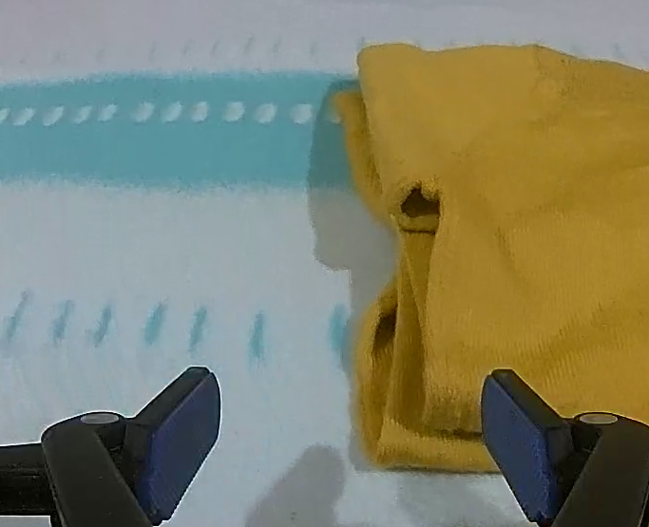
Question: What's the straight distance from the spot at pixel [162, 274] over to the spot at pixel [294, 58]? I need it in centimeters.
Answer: Approx. 17.5 cm

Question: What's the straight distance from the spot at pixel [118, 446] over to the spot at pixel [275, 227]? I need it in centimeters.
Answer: Approx. 18.7 cm

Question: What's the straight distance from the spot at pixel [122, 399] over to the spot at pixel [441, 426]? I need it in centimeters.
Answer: Approx. 10.4 cm

